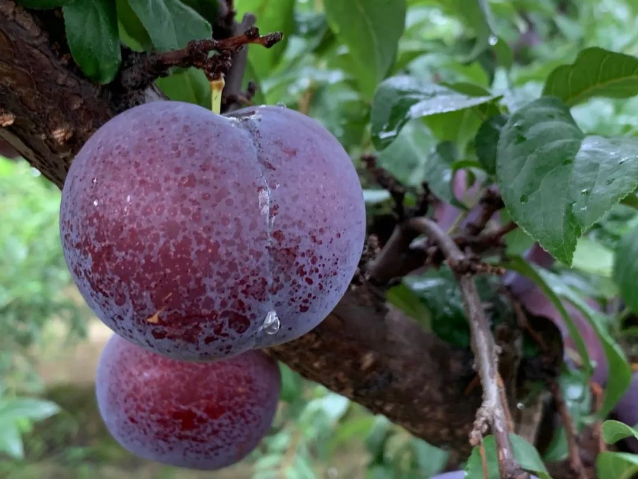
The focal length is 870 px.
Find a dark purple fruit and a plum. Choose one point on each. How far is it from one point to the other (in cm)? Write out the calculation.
Dark purple fruit: at (186, 405), depth ≈ 24.5 cm
Plum: at (210, 226), depth ≈ 16.9 cm
Difference across the image ≈ 5.1 cm
Depth difference = 24.5 - 16.9 = 7.6 cm
Distance = √(difference across the image² + depth difference²) = √(5.1² + 7.6²) = 9.2 cm
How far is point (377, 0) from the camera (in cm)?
27.3
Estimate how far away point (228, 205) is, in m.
0.170
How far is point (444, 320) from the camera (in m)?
0.282
